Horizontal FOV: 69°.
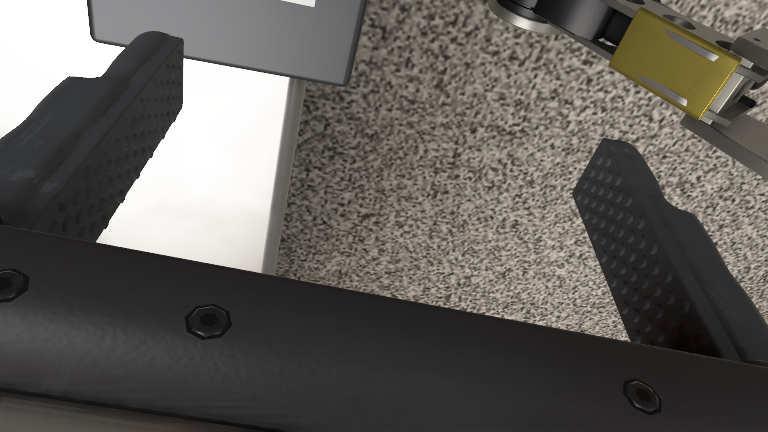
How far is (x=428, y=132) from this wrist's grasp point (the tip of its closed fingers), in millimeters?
1208

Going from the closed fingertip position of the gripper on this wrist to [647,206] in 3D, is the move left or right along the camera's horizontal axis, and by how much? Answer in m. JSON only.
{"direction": "right", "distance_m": 0.057}

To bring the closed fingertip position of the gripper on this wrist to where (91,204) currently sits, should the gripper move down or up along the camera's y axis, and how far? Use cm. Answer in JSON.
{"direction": "down", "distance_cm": 2.3}

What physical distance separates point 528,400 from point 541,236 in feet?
5.266

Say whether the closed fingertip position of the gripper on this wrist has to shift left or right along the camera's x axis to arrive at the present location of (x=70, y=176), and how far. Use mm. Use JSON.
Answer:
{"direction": "left", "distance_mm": 54}

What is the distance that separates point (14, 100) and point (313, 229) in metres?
1.243

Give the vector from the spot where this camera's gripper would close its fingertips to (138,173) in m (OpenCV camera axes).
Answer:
(-0.056, 0.016, -0.029)

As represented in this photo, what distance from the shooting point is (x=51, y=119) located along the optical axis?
0.100 m

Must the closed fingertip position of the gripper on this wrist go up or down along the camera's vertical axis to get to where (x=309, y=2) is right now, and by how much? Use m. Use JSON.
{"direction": "up", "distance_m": 0.069}

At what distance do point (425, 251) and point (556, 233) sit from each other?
0.378 m

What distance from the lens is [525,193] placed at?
1.492 m

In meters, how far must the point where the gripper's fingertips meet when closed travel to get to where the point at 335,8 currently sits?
0.123

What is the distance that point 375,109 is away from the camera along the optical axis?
50.73 inches

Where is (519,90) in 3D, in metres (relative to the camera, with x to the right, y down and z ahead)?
(0.311, -0.288, 1.283)

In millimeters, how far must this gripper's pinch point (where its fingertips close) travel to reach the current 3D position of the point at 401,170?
1264

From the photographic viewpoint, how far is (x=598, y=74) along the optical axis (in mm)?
1270

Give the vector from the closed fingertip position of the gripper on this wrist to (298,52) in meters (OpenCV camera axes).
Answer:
(-0.043, -0.051, 0.112)

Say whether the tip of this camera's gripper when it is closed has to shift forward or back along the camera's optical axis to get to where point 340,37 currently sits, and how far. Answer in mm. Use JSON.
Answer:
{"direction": "forward", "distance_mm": 109}

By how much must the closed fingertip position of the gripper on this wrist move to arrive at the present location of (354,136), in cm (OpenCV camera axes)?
(-7.3, -16.4, 118.3)

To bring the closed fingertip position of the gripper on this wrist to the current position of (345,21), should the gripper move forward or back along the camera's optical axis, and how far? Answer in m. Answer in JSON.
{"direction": "forward", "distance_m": 0.104}
